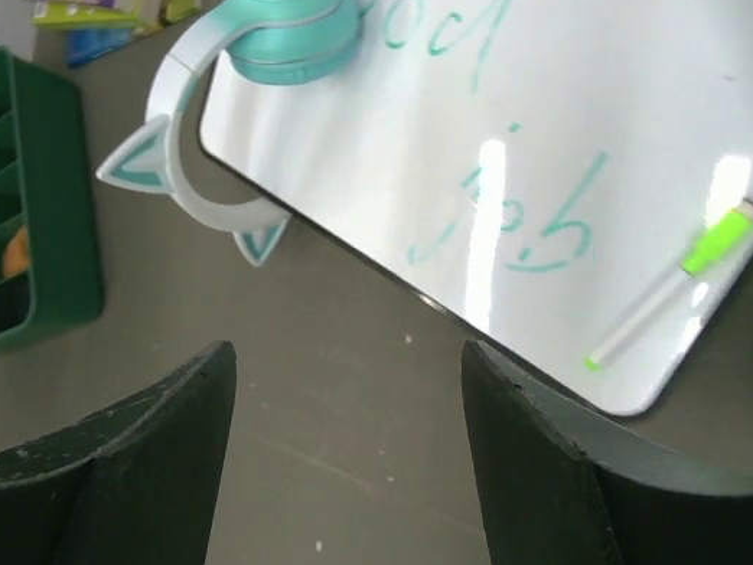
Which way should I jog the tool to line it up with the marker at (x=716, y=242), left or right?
Right
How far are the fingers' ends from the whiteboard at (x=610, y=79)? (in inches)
~9.0 in
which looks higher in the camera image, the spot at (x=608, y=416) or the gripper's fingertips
The gripper's fingertips
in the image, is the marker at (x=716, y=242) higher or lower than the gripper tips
Higher
